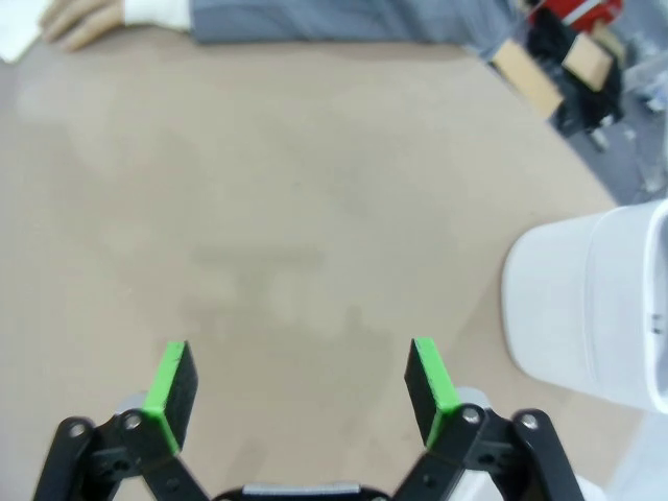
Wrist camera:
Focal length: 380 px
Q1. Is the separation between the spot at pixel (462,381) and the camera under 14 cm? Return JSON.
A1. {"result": false}

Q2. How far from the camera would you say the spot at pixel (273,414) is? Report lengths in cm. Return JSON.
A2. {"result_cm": 23.3}

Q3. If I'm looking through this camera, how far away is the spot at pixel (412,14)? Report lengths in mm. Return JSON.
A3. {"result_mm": 244}

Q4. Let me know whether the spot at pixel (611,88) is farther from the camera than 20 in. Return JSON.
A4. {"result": true}

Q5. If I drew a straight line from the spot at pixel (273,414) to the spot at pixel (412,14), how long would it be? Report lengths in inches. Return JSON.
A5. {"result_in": 12.1}

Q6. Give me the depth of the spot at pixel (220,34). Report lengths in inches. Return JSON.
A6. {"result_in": 9.1}

